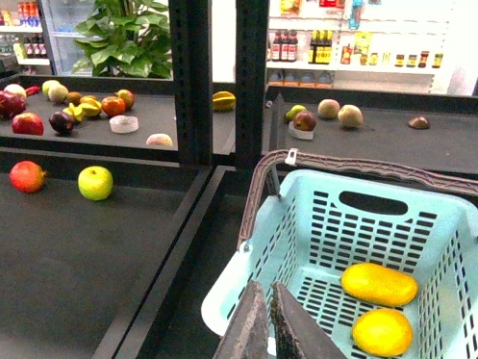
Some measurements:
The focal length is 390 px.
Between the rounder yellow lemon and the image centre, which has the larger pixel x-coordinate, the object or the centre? The object
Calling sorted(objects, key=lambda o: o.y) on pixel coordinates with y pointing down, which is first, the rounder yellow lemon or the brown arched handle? The brown arched handle
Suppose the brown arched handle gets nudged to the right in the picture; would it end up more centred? No
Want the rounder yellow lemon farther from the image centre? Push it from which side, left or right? Left
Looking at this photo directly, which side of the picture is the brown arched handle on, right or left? Right
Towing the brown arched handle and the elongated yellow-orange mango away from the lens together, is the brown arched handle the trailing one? Yes
